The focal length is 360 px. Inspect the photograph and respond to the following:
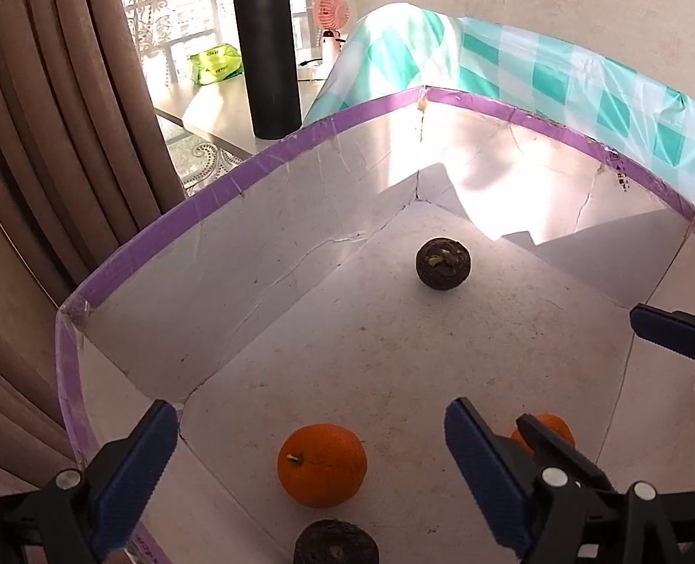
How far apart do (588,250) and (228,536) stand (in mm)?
318

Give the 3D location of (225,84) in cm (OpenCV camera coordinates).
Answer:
(-26.4, -45.6, 70.2)

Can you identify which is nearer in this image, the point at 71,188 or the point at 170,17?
the point at 71,188

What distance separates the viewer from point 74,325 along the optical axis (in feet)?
0.400

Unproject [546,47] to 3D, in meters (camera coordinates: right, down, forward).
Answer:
(0.308, -0.357, 0.399)

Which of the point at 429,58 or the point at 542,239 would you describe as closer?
the point at 542,239

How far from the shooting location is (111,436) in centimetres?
10.3

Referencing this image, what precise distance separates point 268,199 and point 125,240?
0.594 metres

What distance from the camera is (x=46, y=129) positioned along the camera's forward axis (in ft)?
1.318

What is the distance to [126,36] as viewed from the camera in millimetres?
437

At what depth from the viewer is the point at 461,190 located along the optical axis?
311mm

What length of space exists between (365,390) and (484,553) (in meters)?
0.124

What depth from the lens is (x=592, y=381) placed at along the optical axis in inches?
8.20

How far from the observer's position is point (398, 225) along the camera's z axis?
12.64 inches

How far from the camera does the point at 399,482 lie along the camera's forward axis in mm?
176

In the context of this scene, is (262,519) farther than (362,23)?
No

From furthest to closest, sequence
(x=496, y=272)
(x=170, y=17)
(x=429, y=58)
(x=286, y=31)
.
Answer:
(x=170, y=17), (x=286, y=31), (x=429, y=58), (x=496, y=272)

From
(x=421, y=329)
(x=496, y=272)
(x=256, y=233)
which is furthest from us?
(x=496, y=272)

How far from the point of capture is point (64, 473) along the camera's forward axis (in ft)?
0.182

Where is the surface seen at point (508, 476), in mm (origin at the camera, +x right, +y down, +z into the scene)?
(38, 43, 68)

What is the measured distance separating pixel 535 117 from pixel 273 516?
32.3 centimetres

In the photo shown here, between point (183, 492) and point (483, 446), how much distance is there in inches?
4.90

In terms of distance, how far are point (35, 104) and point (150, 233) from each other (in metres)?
0.535
